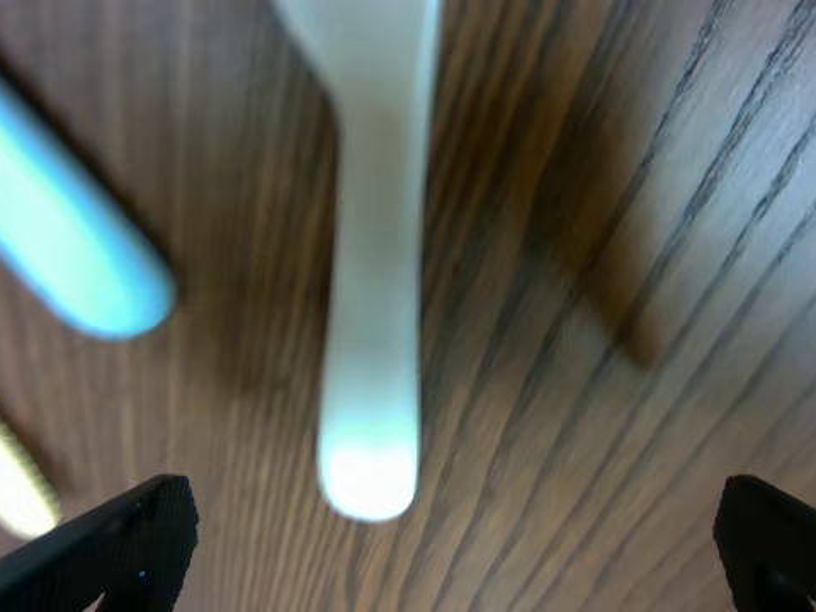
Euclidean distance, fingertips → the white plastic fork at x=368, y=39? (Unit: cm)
7.5cm.
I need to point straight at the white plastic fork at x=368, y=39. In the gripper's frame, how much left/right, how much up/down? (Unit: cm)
Left by 1.1cm; up by 7.3cm.
